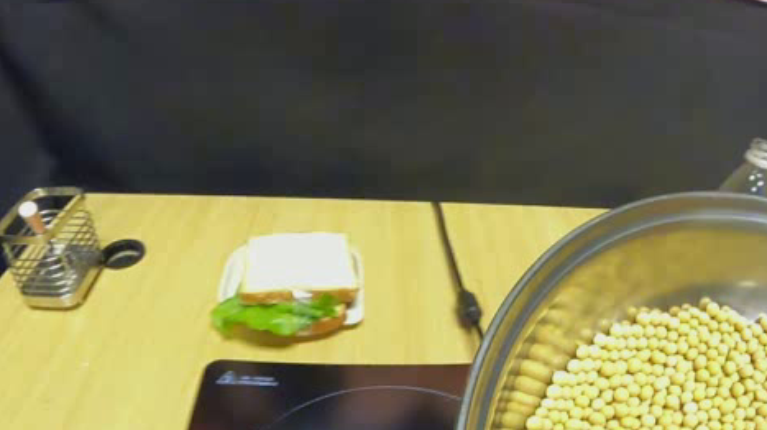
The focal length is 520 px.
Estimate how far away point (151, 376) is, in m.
0.420
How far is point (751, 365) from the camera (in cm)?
21.3
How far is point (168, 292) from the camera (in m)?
0.522
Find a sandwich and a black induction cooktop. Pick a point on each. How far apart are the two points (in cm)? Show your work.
Sandwich: pixel (299, 281), depth ≈ 48.1 cm
Black induction cooktop: pixel (358, 420), depth ≈ 34.0 cm
Gap across the image ≈ 11.4 cm
Depth gap = 48.1 - 34.0 = 14.1 cm
Straight-line distance = sqrt(gap across the image^2 + depth gap^2) = sqrt(11.4^2 + 14.1^2) = 18.1 cm
